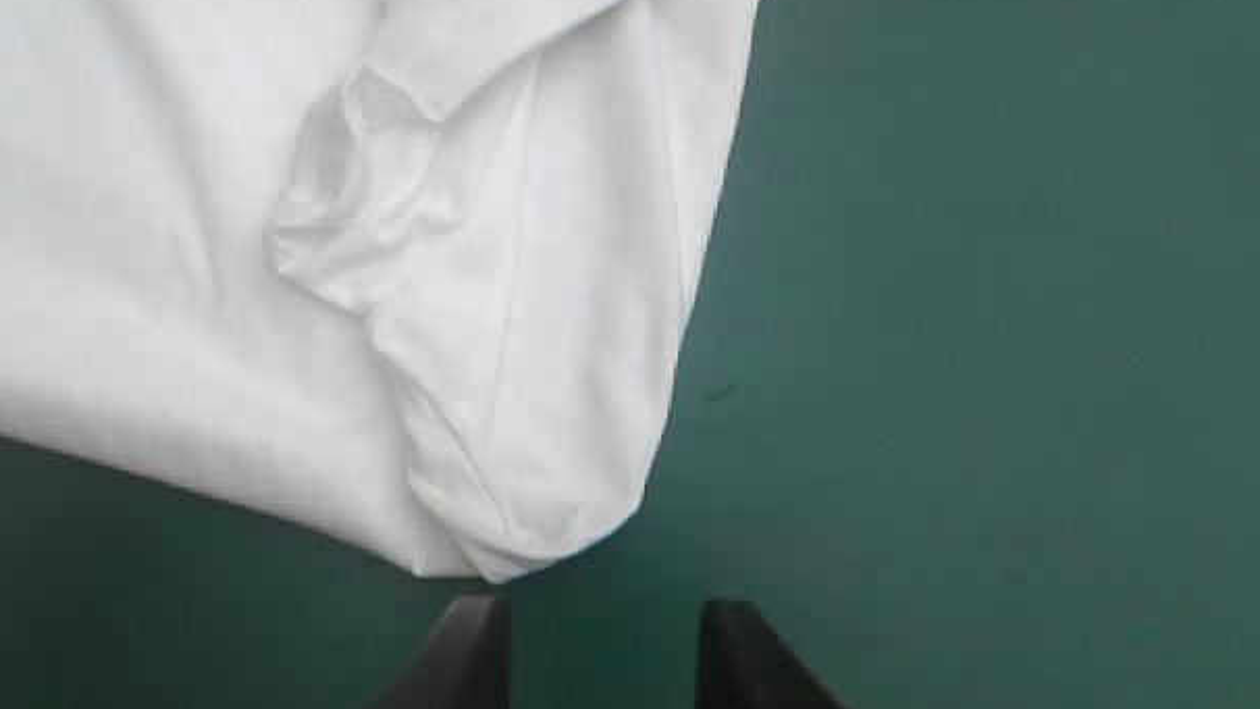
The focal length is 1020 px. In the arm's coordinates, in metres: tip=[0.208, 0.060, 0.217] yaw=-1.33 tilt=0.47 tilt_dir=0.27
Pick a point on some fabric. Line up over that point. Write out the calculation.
Fabric: at (412, 356)
Where the gripper would land: (601, 588)
Error right in the image ≈ -0.048 m
Error up in the image ≈ 0.056 m
Image right, in the arm's axes = (cos(yaw), sin(yaw)) = (cos(-1.33), sin(-1.33)) = (0.238, -0.971)
Image up, in the arm's axes = (-sin(yaw), cos(yaw)) = (0.971, 0.238)
Move = error right · image right + error up · image up = -0.048 · (0.238, -0.971) + 0.056 · (0.971, 0.238) = (0.043, 0.060) m
Goal = tip + move = (0.208, 0.060) + (0.043, 0.060) = (0.251, 0.120) m
Length of the move = √(0.043² + 0.060²) = 0.074 m
Lined up before moving (within 0.02 m)? 0.074 ≥ 0.02, so no
